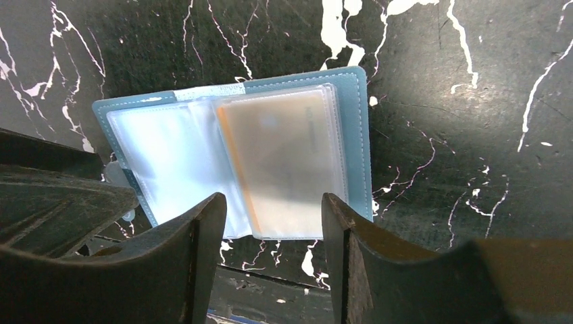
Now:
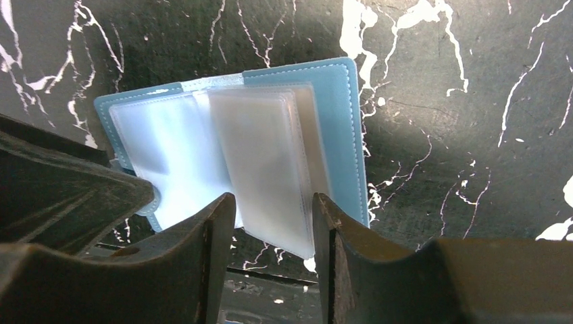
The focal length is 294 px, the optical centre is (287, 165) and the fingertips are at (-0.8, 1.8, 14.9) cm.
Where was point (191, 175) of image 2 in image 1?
[187, 179]
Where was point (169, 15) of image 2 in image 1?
[139, 15]
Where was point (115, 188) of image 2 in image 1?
[91, 198]
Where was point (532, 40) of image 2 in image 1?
[564, 21]
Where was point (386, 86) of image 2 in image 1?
[377, 84]
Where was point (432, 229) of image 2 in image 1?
[439, 241]
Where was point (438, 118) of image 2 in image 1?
[441, 119]
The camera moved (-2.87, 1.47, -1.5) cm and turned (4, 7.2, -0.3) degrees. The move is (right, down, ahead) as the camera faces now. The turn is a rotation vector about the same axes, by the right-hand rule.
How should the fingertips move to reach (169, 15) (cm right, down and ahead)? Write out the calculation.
Same point in image 1: (139, 15)
Lens distortion: small
Corrected for the turn = (139, 15) rotated by (-4, -7.2, 0.3) degrees = (96, 29)
Disparity in x = 96 - 169 = -73 px
Pixels from centre = 96 - 287 = -191 px
Depth = (focal length * move right - pixels from centre * move ahead) / disparity = (294 * (-2.87) - (-191) * (-1.5)) / (-73) = (-843.78 - 286.5) / (-73) = -1130.28 / (-73) = 15.5 cm
Right of the camera = (x - centre x) * depth / focal length = (169 - 287) * 15.5 / 294 = -6.2 cm
Down from the camera = (y - centre y) * depth / focal length = (15 - 165) * 15.5 / 294 = -7.9 cm
Offset = (right, down, depth) - fingertips = (-6.2, -7.9, 15.5) - (-0.8, 1.8, 14.9) = (-5.4, -9.7, 0.6) cm
Between the fingers? no
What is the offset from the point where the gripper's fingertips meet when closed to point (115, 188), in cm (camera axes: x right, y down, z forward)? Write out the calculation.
Same point in image 1: (91, 198)
Lens distortion: small
Corrected for the turn = (91, 198) rotated by (-4, -7.2, 0.3) degrees = (30, 222)
Disparity in x = 30 - 115 = -85 px
Pixels from centre = 30 - 287 = -257 px
Depth = (focal length * move right - pixels from centre * move ahead) / disparity = (294 * (-2.87) - (-257) * (-1.5)) / (-85) = (-843.78 - 385.5) / (-85) = -1229.28 / (-85) = 14.5 cm
Right of the camera = (x - centre x) * depth / focal length = (115 - 287) * 14.5 / 294 = -8.5 cm
Down from the camera = (y - centre y) * depth / focal length = (188 - 165) * 14.5 / 294 = 1.1 cm
Offset = (right, down, depth) - fingertips = (-8.5, 1.1, 14.5) - (-0.8, 1.8, 14.9) = (-7.7, -0.7, -0.4) cm
Between the fingers? no
